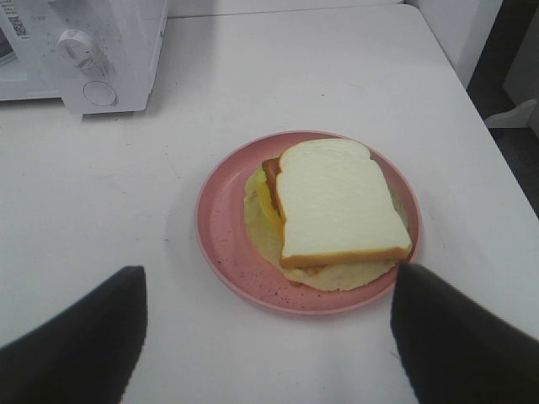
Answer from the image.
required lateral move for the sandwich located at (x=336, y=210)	Right.
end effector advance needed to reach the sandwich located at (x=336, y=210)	235 mm.
